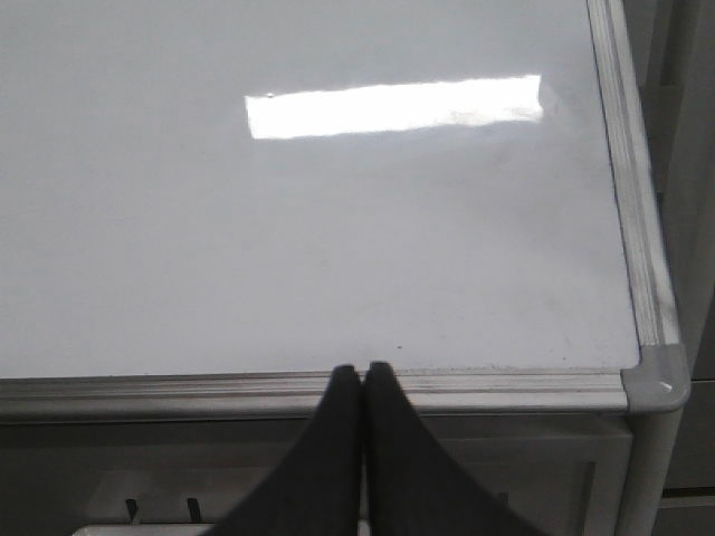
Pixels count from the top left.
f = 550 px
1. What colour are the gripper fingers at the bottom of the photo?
Black or very dark grey
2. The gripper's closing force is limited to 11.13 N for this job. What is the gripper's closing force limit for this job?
The closing force is limited to 11.13 N.
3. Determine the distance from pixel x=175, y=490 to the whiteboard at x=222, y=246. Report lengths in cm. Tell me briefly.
~17.6 cm
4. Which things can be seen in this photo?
A framed whiteboard with a bright reflection on it, a dark gripper at the bottom edge, and grey panels behind.
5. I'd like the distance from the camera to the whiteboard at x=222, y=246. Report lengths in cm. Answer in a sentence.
I'd estimate 29.1 cm.
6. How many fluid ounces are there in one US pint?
16 fluid ounces
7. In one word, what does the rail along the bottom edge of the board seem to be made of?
Metal
